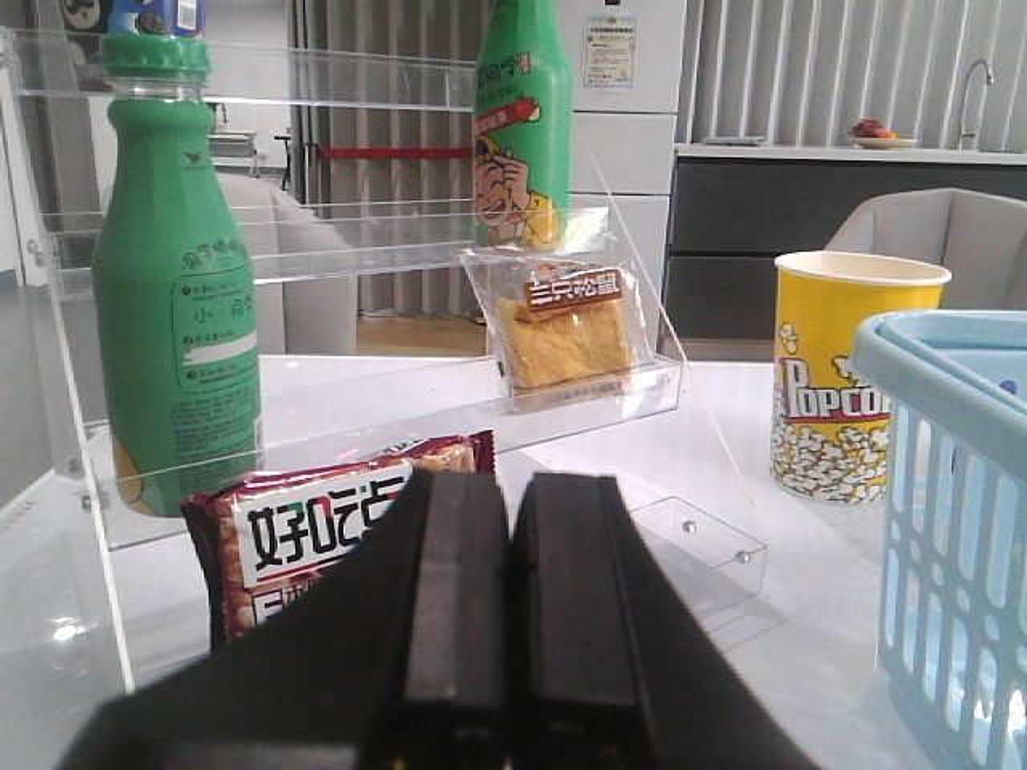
Of the right or left border of the picture, which does the maroon cracker pack at column 268, row 533 sit nearer to? Answer: left
If the green bottle at column 172, row 271 and the popcorn cup at column 828, row 440 traded places in a tray, with the green bottle at column 172, row 271 moving to where the popcorn cup at column 828, row 440 is, which way in the image would the green bottle at column 172, row 271 move, left or right? Answer: right
If your eyes travel up the frame, which of the maroon cracker pack at column 268, row 533 or the green bottle at column 172, row 271 is the final one they meet? Answer: the green bottle
From the camera's viewpoint, on which side of the popcorn cup at column 828, row 440 is the maroon cracker pack at column 268, row 533 not located: left or right? Answer: right
Reading the picture as a north-up map, is the green bottle at column 172, row 271 further north than the popcorn cup at column 828, row 440? Answer: yes
